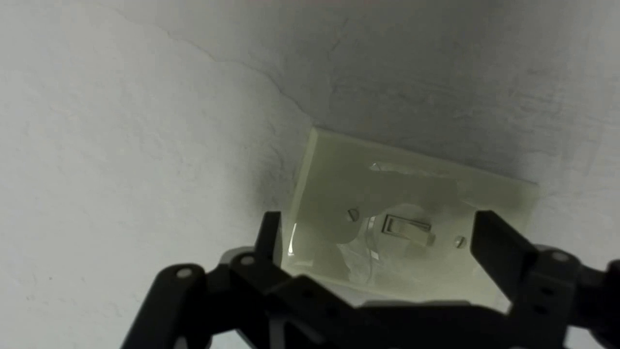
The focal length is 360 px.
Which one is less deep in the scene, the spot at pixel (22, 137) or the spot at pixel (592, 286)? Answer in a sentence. Of the spot at pixel (22, 137) and the spot at pixel (592, 286), the camera is closer to the spot at pixel (592, 286).
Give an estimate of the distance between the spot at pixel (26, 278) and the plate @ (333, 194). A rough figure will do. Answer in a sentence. The distance from the spot at pixel (26, 278) to the plate @ (333, 194) is 17 centimetres.
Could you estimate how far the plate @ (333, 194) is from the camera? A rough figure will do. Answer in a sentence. The image puts the plate @ (333, 194) at a depth of 19 centimetres.
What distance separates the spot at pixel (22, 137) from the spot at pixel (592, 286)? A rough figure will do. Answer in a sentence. Going straight from the spot at pixel (22, 137) to the spot at pixel (592, 286) covers 25 centimetres.
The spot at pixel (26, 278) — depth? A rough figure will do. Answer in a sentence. The distance between the camera and the spot at pixel (26, 278) comes out to 19 centimetres.
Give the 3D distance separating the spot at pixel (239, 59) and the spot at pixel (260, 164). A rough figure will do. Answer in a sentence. Taking depth into account, the spot at pixel (239, 59) and the spot at pixel (260, 164) are 5 centimetres apart.
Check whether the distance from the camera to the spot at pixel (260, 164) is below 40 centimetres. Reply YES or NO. YES.
